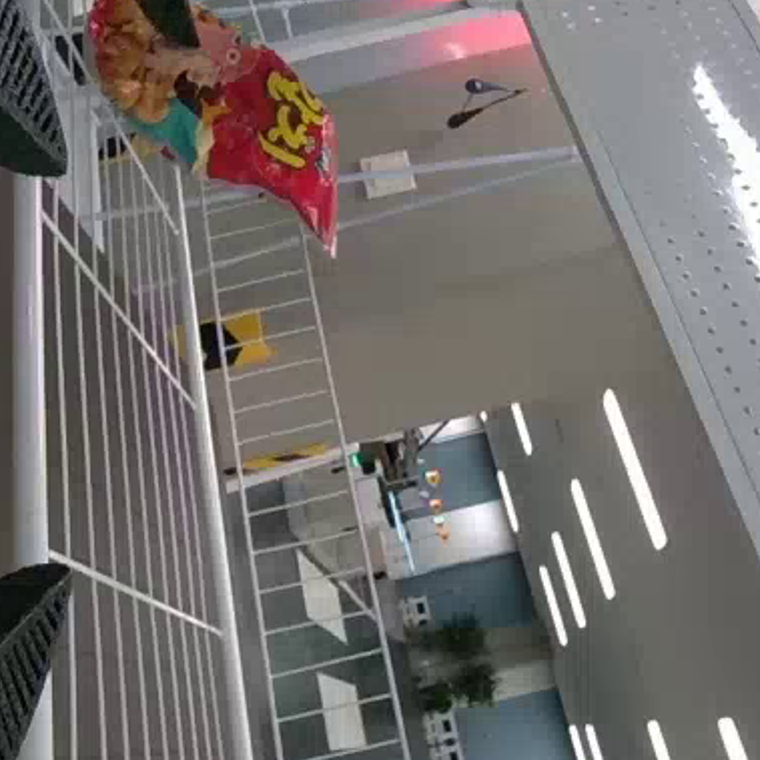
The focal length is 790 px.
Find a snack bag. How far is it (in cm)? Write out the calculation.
Location: (225, 109)
Endpoints: (90, 10), (335, 185)
Apparent size = √((335 - 90)² + (185 - 10)²) = 301 px
True size ≈ 21.1 cm
Distance from the camera = focal length × true size / apparent size = 790 × 21.1 / 301 = 55.4 cm
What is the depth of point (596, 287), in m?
1.91
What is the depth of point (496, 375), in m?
2.24
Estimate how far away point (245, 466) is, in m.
2.46
